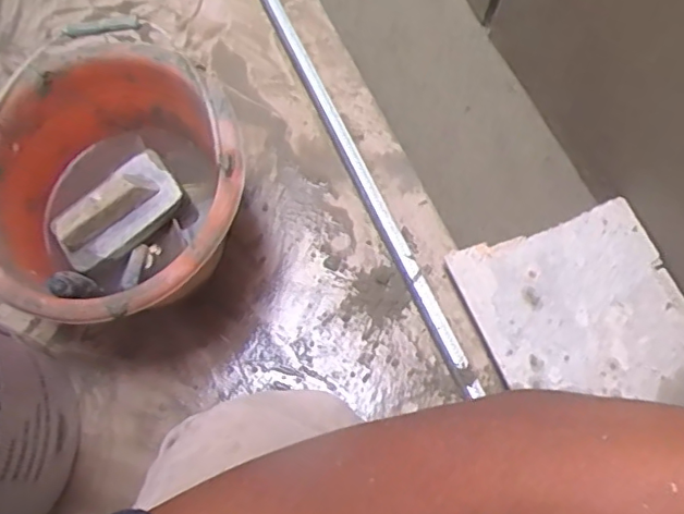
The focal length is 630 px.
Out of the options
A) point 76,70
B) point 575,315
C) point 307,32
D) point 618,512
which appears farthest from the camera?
point 307,32

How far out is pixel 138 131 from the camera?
73.6 centimetres

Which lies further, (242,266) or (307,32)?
(307,32)

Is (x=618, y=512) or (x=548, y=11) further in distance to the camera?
(x=548, y=11)

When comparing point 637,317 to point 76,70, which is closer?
point 76,70

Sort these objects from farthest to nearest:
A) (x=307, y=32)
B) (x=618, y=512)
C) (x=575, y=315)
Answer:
(x=307, y=32), (x=575, y=315), (x=618, y=512)

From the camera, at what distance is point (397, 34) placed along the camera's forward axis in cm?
92.9

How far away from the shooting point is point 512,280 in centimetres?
73.0

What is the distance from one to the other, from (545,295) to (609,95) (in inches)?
9.75

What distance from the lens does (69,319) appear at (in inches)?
22.86

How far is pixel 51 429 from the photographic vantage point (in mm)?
654

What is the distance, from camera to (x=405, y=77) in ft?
2.957

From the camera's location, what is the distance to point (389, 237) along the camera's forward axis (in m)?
0.759

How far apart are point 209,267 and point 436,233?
0.280 m

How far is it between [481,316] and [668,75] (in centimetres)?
31.2

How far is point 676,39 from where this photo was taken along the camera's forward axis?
0.595 meters

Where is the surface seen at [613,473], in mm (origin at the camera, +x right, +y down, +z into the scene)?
(78, 62, 180)

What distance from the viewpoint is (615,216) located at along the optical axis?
0.756m

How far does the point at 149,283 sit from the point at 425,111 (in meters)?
0.493

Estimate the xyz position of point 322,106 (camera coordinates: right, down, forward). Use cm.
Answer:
(-2.4, -19.4, 81.0)

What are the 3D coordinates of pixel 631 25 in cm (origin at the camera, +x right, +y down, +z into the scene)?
(30.2, -24.1, 65.9)

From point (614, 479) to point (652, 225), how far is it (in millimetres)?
638

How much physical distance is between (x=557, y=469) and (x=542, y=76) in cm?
73.8
